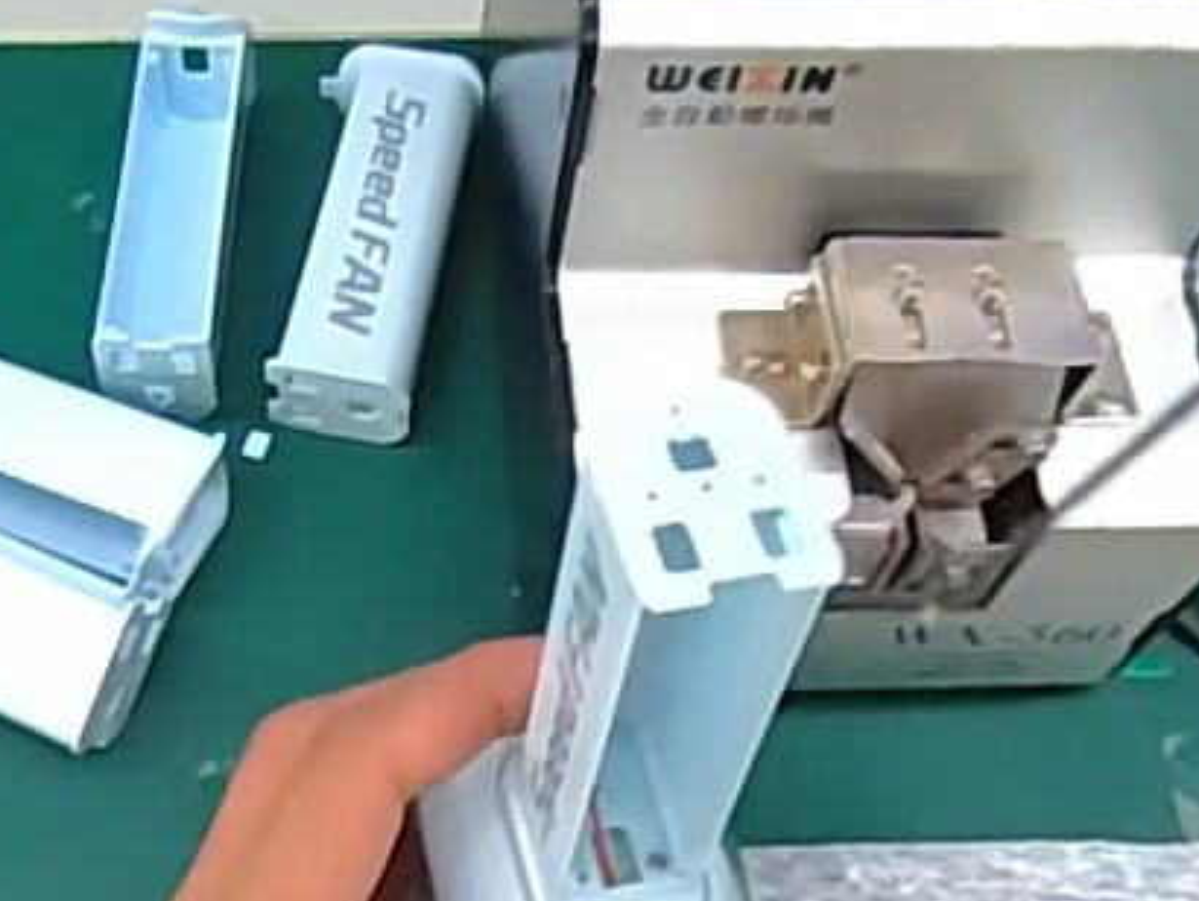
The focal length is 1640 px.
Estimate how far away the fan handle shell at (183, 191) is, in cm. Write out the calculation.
Edges: (196, 10), (149, 410)
Physical span ≈ 9.8 cm
Apparent span = √((196 − 149)² + (410 − 10)²) = 403 px
Depth = focal length × physical span ÷ apparent span = 1640 × 9.8 ÷ 403 = 39.9 cm
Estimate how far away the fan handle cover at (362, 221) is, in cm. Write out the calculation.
Edges: (412, 47), (332, 437)
Physical span ≈ 9.7 cm
Apparent span = √((412 − 332)² + (437 − 47)²) = 398 px
Depth = focal length × physical span ÷ apparent span = 1640 × 9.7 ÷ 398 = 40.0 cm
